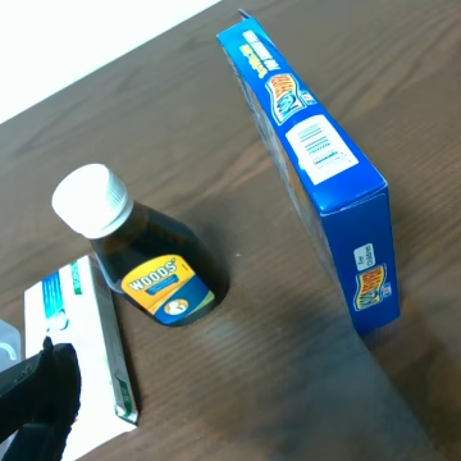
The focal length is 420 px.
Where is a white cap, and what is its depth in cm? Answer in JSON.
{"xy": [92, 202], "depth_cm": 18.4}
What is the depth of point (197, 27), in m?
0.524
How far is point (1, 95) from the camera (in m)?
0.531
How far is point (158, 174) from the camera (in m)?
0.361
